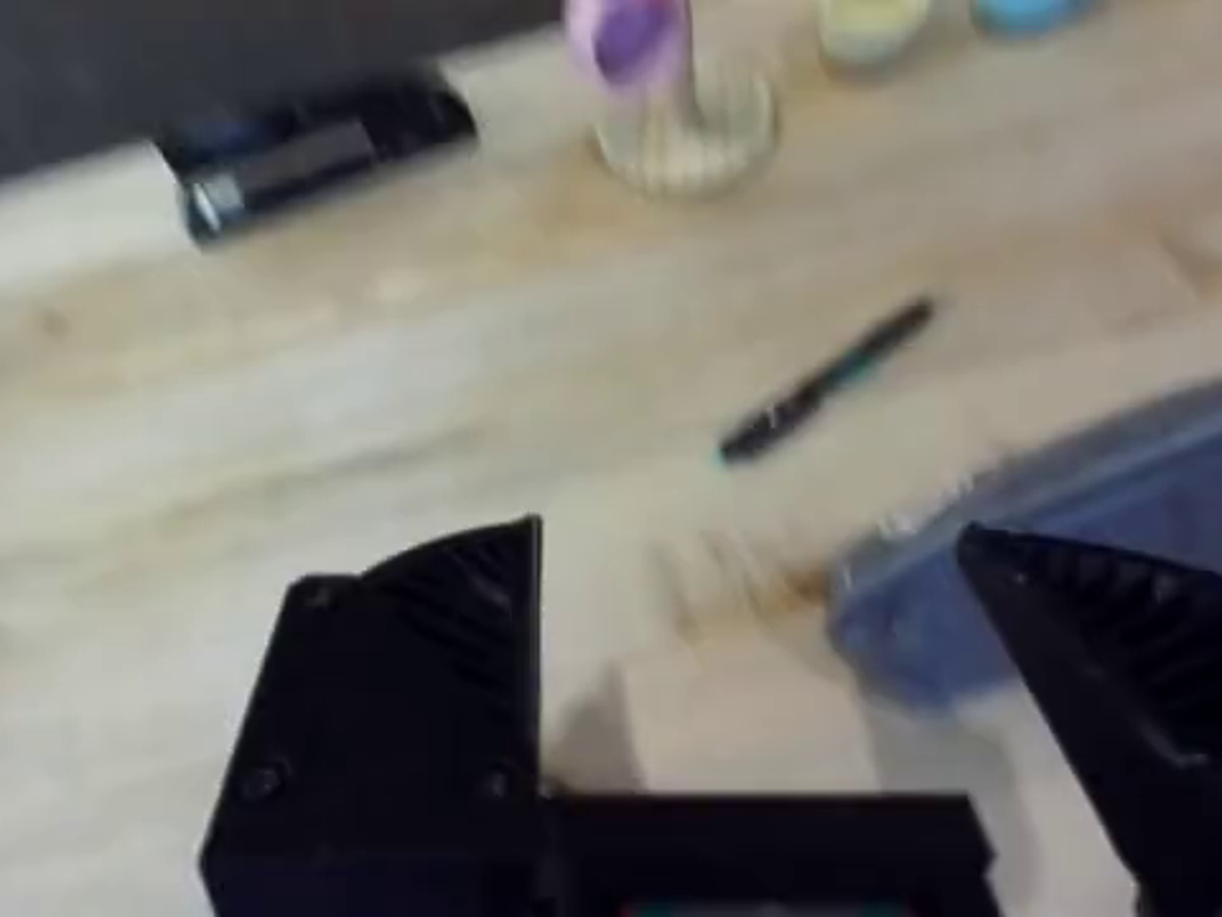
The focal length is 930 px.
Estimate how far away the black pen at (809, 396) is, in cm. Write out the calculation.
True size ≈ 13.1 cm
Endpoints: (723, 459), (934, 307)
Size in the image = sqrt((934 - 723)^2 + (459 - 307)^2) = 260 px
Distance = focal length * true size / size in the image = 930 * 13.1 / 260 = 46.9 cm
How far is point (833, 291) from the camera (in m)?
0.475
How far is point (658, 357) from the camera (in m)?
0.474
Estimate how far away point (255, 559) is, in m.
0.462
